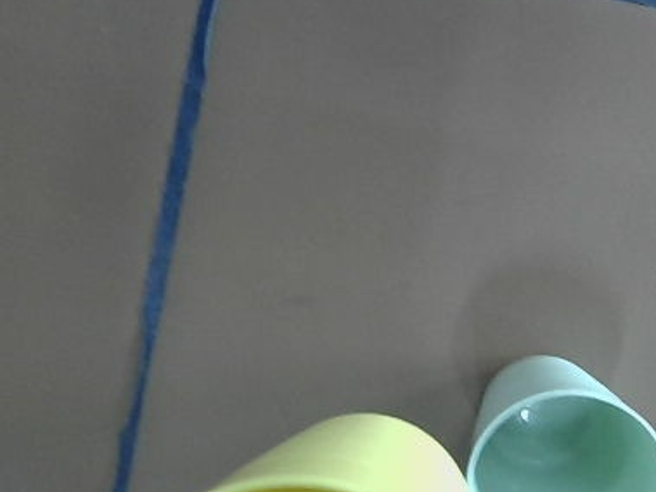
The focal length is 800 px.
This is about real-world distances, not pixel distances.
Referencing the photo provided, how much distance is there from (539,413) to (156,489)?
0.621ft

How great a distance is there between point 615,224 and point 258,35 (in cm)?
18.6

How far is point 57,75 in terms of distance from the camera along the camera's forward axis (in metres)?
0.39

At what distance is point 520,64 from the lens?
35.5 cm

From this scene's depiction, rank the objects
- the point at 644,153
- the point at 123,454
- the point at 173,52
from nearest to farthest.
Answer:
the point at 644,153 < the point at 173,52 < the point at 123,454

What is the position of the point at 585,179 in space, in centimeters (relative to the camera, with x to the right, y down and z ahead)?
(11.9, -3.1, 35.8)

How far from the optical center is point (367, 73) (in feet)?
1.20

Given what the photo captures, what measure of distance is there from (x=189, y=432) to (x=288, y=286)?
0.09m

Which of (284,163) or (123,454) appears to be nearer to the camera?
(284,163)

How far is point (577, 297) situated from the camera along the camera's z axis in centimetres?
36.6

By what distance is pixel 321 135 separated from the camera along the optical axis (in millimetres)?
372

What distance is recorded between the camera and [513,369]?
0.36 m

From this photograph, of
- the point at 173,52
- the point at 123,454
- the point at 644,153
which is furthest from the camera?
the point at 123,454

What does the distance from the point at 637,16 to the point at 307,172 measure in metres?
0.17

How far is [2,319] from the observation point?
0.40 meters

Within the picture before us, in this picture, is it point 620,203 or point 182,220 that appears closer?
point 620,203

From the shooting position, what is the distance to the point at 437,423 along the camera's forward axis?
382 millimetres

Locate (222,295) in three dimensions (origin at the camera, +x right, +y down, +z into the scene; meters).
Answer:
(-0.049, 0.023, 0.389)

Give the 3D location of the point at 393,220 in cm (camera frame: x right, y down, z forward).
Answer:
(3.1, -1.2, 37.3)

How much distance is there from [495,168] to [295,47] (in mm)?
108

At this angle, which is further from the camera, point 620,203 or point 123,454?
point 123,454

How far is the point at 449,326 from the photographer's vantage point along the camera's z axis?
0.38 m

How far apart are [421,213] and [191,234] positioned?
0.11m
